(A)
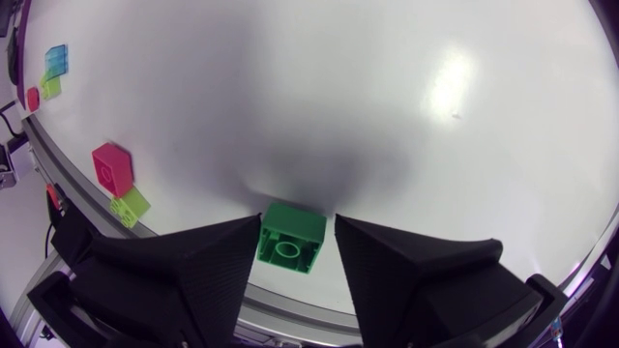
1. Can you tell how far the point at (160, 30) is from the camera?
0.09m.
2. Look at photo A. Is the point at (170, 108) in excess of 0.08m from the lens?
Yes.
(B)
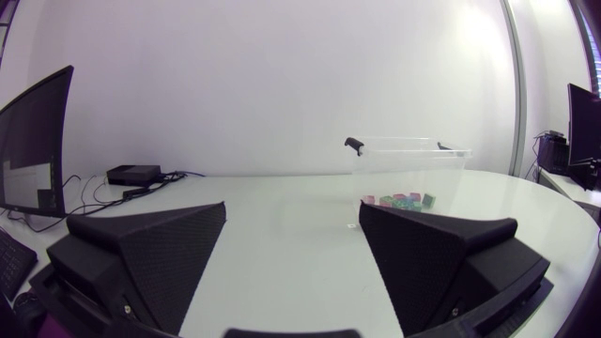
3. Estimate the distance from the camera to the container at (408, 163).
0.36m.
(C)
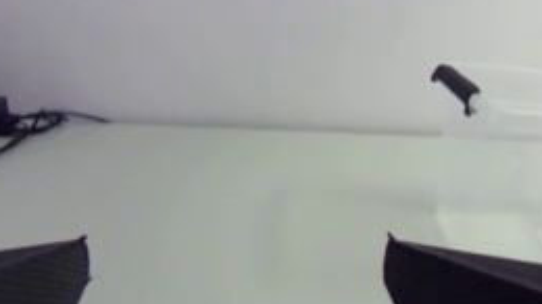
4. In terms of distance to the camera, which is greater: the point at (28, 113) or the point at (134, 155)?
The point at (28, 113).
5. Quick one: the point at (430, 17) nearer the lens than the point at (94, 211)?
No.
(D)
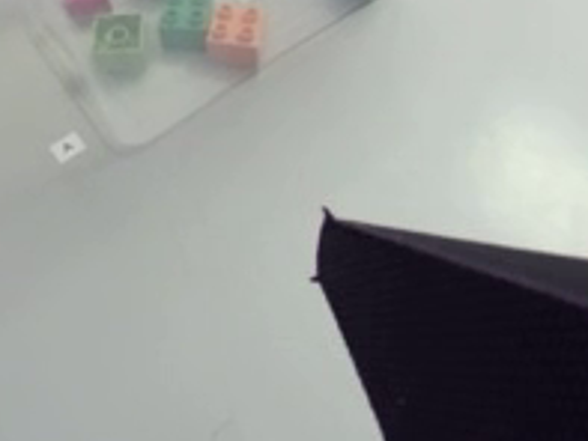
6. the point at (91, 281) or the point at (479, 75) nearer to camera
The point at (91, 281).
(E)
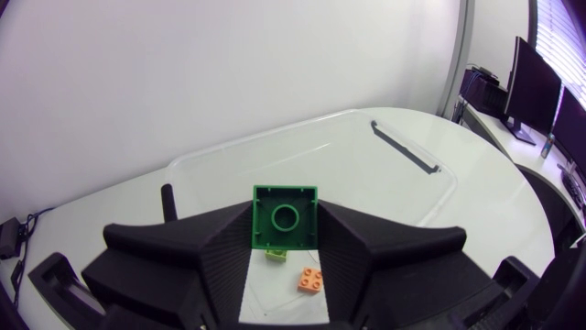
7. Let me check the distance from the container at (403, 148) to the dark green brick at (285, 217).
0.22m.
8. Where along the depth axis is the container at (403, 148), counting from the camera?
0.25m.
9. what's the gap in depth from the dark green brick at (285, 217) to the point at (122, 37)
0.16m.
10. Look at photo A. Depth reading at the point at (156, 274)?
0.04m.
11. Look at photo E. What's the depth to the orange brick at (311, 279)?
0.24m.
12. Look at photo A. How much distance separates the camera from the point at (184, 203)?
0.14m.
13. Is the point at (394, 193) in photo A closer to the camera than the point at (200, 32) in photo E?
Yes.
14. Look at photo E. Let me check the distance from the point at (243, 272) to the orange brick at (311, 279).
0.21m.
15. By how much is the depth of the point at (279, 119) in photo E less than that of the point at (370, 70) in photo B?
0.15m.
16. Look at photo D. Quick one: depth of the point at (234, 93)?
0.40m.
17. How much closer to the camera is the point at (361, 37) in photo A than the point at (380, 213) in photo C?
0.47m.
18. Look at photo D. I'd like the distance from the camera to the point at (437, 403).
0.08m.
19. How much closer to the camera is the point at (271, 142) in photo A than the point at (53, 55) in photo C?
0.67m.
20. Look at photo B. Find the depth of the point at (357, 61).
0.72m.
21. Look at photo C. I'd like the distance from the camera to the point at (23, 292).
0.07m.
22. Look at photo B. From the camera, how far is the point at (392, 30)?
0.69m.
